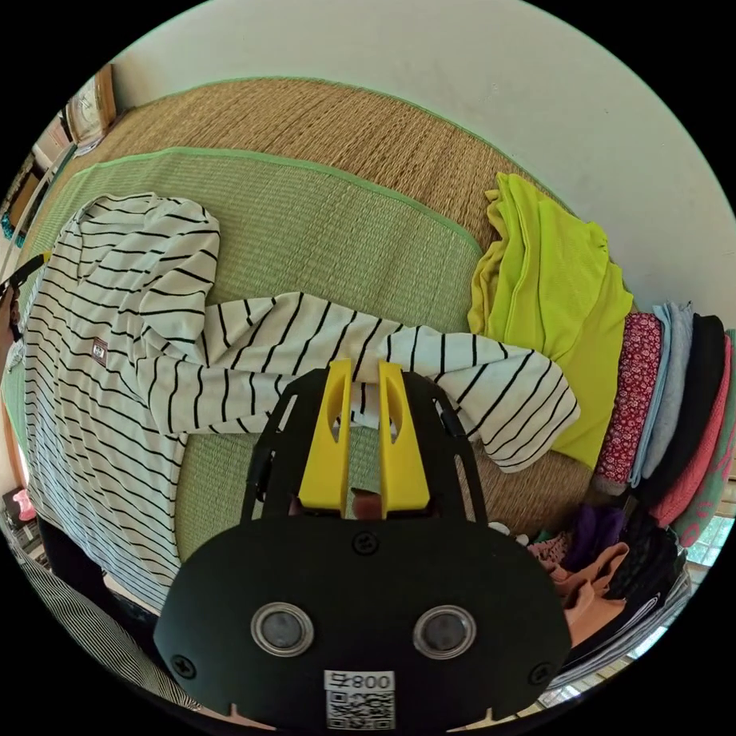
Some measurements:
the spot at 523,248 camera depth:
17.1cm
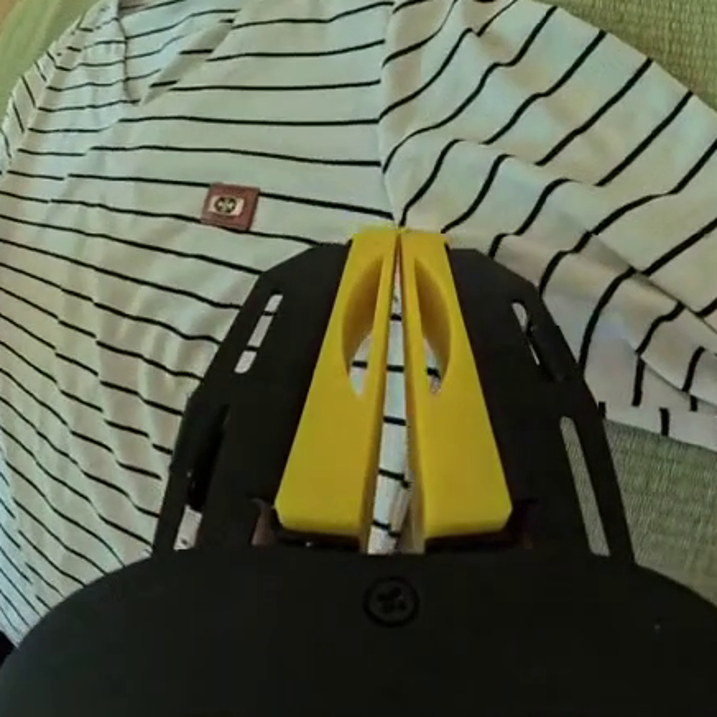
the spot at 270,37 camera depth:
23.1cm
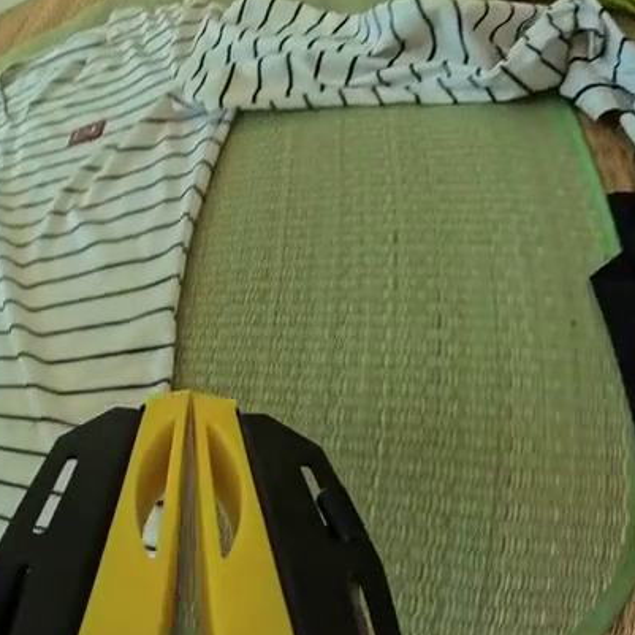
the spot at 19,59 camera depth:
54.6cm
